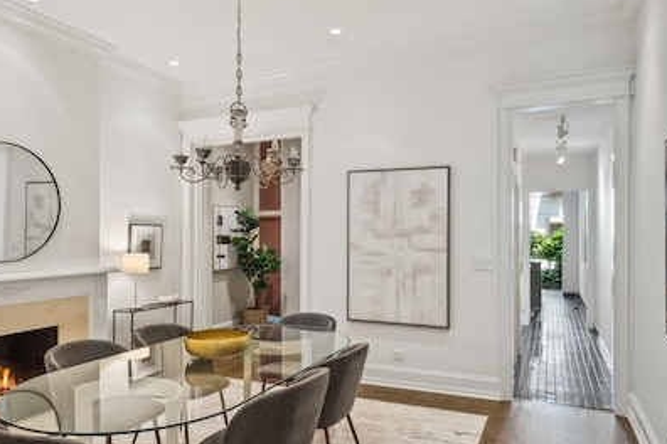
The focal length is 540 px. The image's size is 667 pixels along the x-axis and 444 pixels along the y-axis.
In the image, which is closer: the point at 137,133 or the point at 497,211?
the point at 497,211

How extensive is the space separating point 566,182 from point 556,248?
525 centimetres

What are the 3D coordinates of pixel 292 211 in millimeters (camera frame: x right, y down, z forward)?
(-604, -148, 7803)

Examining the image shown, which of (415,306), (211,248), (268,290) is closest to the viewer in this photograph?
(415,306)

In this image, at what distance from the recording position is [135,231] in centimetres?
534

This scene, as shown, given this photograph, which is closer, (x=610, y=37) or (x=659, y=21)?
(x=659, y=21)

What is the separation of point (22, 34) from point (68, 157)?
0.95 meters

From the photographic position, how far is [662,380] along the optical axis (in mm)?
2980

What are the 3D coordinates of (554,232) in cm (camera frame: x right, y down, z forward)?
(591, 32, 1475)

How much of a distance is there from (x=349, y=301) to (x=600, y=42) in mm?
2947

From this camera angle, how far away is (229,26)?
4418mm

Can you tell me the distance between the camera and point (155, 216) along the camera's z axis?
18.5 ft

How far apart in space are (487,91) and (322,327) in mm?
2422

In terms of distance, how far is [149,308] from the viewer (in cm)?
510

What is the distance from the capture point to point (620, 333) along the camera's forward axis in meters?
4.17

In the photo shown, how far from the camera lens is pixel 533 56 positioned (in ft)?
14.9

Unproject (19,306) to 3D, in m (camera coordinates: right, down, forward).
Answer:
(-2.32, 0.63, 3.88)

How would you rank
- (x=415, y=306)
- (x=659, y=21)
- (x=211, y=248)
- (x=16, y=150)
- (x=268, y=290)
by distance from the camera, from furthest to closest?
(x=268, y=290)
(x=211, y=248)
(x=415, y=306)
(x=16, y=150)
(x=659, y=21)

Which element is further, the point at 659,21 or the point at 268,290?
the point at 268,290

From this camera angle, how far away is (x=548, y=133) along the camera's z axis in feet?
23.5

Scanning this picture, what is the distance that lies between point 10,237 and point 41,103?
1082mm

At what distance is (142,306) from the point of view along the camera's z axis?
5.23m

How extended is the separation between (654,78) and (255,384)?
9.57 ft
